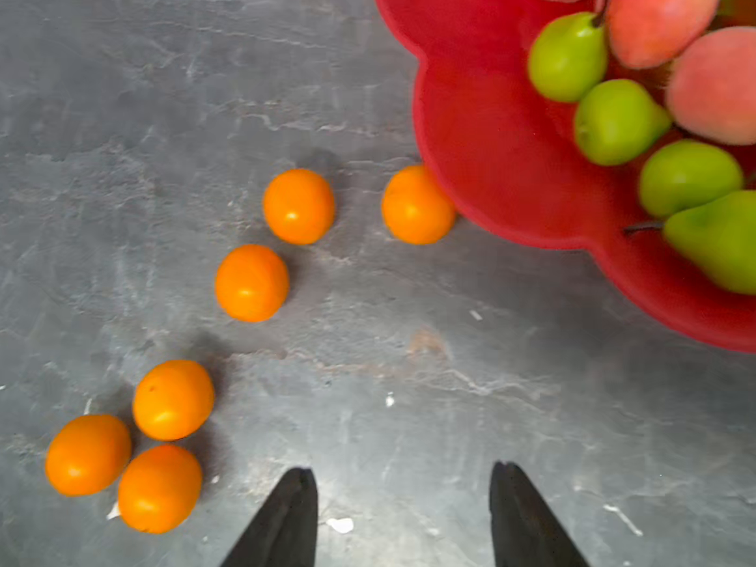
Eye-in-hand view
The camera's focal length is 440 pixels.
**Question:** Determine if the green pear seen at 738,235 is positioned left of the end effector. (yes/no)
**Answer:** no

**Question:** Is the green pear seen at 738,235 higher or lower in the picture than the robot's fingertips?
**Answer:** higher

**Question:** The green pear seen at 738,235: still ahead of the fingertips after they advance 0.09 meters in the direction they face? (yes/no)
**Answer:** no

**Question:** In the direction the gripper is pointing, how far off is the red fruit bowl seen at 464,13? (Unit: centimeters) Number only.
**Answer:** 14.7

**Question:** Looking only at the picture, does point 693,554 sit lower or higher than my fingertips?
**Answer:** lower

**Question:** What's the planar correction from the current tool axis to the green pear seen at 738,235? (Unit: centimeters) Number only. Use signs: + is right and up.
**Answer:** (10.1, 2.9)

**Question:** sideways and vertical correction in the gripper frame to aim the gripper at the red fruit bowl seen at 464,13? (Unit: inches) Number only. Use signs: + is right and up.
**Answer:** (1.0, 3.3)

